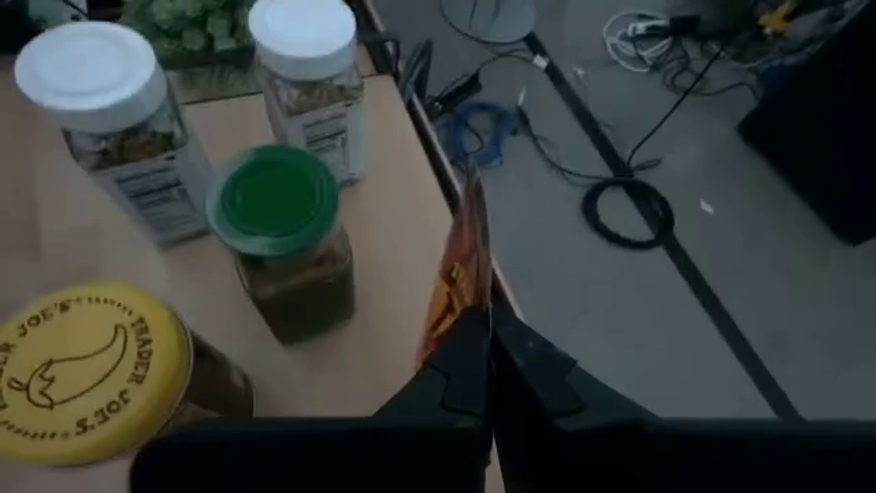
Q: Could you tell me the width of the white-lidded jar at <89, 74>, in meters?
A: About 0.048 meters across.
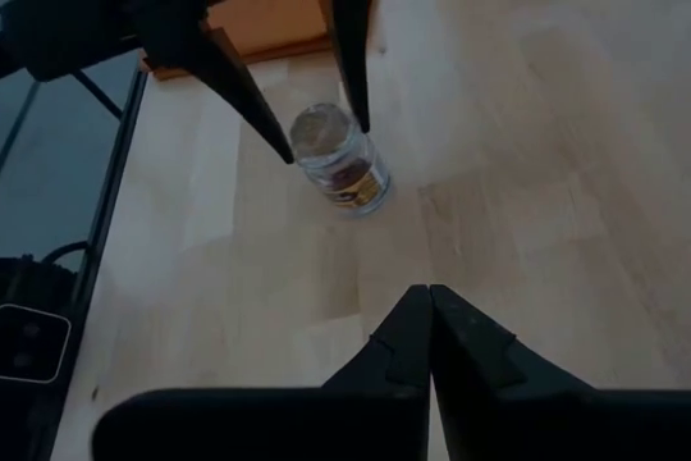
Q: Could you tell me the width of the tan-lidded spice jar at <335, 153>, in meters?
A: About 0.039 meters across.
